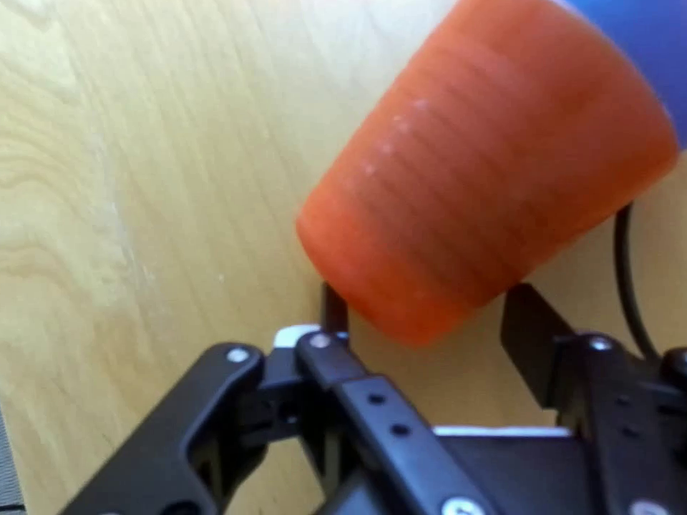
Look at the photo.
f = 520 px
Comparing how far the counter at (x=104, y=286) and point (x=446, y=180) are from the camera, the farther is the counter at (x=104, y=286).
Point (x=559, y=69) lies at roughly 11.2 cm from the camera.
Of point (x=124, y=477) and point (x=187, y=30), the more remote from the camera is point (x=187, y=30).
